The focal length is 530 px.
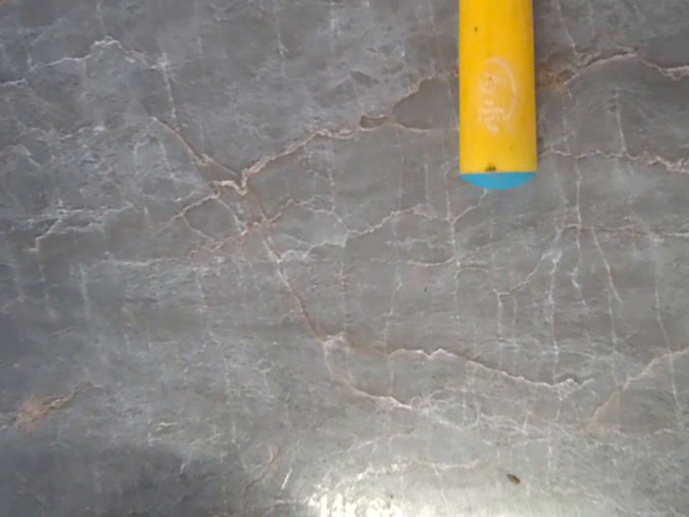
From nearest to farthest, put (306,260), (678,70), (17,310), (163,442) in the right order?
(678,70)
(306,260)
(163,442)
(17,310)

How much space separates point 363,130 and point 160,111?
8.6cm

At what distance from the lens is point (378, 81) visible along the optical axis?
0.20 meters

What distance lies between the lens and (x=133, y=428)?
266mm

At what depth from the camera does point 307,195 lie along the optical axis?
0.22 meters

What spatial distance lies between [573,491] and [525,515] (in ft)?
0.07

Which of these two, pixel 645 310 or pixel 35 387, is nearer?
pixel 645 310

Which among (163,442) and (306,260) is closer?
(306,260)

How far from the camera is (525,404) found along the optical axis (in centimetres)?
18.6

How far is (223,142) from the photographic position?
0.23 meters

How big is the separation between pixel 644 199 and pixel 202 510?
0.22 meters

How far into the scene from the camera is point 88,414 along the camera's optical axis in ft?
0.91

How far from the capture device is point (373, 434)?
215 mm

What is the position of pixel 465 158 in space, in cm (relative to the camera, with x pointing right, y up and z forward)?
(3.9, 2.9, 16.6)

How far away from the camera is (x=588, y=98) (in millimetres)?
167

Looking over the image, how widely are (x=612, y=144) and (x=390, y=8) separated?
89mm

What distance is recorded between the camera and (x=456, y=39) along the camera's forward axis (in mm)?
185

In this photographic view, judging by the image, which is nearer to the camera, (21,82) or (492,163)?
(492,163)

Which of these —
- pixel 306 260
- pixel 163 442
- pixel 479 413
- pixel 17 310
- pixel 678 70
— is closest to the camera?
pixel 678 70

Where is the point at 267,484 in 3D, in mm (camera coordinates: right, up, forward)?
(-31, -91, 239)

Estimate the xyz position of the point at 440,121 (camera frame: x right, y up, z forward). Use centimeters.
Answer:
(3.6, 4.5, 19.0)

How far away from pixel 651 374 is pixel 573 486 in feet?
0.16

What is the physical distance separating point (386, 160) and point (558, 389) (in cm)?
10.1
